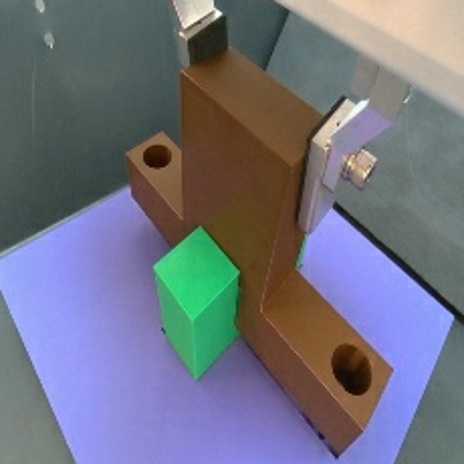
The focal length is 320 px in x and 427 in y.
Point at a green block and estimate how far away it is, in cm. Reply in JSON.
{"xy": [198, 285], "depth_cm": 15.0}
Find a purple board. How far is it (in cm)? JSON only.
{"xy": [79, 297], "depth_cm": 19.6}
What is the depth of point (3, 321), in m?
0.23
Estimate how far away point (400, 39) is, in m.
0.07
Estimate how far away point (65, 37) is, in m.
0.26
